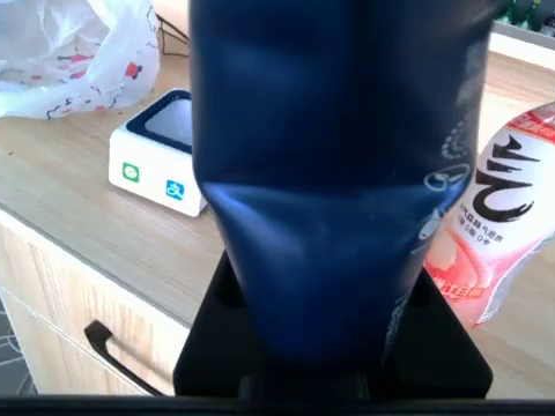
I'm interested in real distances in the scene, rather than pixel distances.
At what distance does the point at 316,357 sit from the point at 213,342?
0.02 meters

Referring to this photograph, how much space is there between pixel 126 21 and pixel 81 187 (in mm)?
226

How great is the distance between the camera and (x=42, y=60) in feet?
1.79

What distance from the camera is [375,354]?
66mm

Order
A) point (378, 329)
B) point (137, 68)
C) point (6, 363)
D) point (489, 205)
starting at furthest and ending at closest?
point (6, 363) → point (137, 68) → point (489, 205) → point (378, 329)

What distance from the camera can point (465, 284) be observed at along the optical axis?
10.24 inches

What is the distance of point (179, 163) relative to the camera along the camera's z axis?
1.057 feet

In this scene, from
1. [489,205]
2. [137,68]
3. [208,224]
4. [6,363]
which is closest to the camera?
[489,205]

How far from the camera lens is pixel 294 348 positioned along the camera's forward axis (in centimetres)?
6.6

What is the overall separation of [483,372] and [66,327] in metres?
0.42

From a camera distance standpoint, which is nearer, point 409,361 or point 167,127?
point 409,361

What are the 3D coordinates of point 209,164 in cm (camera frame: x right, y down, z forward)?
(-1.0, -0.6, 5.7)

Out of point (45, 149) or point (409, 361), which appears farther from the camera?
point (45, 149)

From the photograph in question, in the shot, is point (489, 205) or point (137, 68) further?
point (137, 68)

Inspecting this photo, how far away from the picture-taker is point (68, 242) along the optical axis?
0.31 m

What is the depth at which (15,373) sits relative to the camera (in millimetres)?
1111

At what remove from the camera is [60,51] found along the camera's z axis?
568 millimetres

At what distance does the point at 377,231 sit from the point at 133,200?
0.33 m

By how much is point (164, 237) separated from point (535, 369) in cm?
32.0

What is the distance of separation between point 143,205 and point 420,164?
330 millimetres

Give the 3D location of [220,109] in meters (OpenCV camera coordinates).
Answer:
(-0.008, -0.014, 0.053)

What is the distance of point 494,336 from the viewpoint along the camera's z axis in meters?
0.31

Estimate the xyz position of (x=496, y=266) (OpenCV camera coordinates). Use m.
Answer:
(0.145, 0.039, 0.246)
